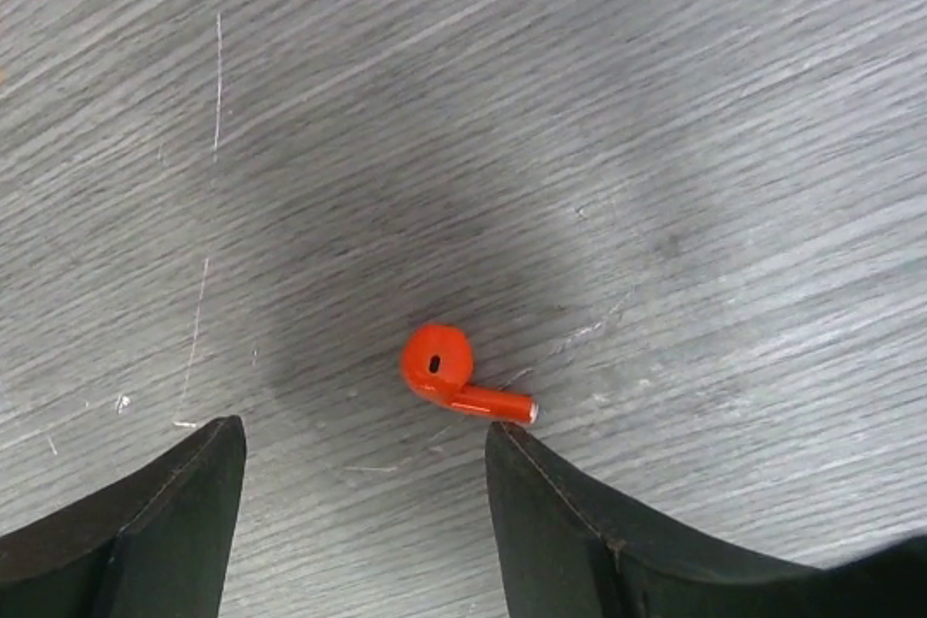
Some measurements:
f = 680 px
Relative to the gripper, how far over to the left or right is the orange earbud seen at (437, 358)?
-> 1.6 cm to the right
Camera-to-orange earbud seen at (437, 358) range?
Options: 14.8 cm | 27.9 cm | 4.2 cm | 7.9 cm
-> 14.8 cm
